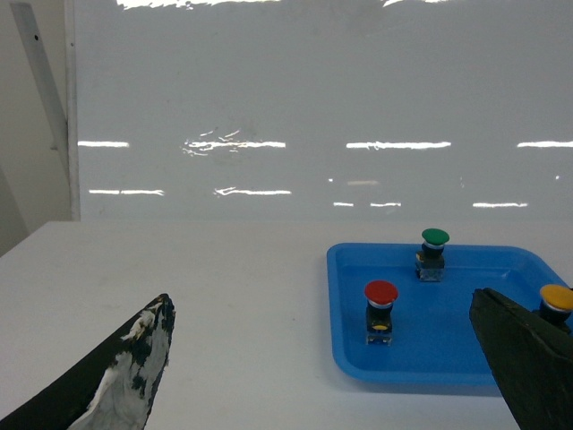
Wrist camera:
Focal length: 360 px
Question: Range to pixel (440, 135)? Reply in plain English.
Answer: I'd say 713 mm.

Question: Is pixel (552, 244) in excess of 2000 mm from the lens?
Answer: No

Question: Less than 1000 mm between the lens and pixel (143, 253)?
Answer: Yes

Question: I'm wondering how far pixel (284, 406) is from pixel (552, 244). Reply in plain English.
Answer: My estimate is 561 mm.

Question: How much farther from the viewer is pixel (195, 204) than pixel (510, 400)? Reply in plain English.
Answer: Around 653 mm deeper.

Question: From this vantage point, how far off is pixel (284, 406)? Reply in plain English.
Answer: Roughly 377 mm.

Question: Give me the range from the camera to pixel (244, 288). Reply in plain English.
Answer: Depth: 543 mm.

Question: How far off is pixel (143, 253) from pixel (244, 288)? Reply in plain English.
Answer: That's roughly 216 mm.

